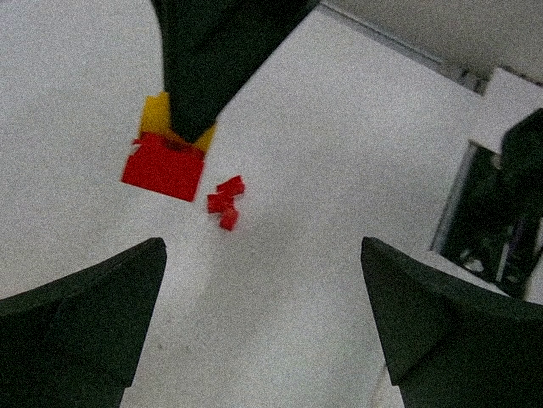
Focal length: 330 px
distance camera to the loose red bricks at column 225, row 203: 38.7 centimetres
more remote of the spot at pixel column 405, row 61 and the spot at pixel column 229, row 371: the spot at pixel column 405, row 61
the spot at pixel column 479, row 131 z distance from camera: 50.1 centimetres
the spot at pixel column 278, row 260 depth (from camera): 37.7 centimetres
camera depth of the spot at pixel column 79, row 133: 40.8 centimetres
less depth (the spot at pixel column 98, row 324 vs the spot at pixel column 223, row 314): the spot at pixel column 98, row 324
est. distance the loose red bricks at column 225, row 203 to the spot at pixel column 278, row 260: 9.0 centimetres
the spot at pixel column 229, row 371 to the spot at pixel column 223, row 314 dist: 5.4 centimetres
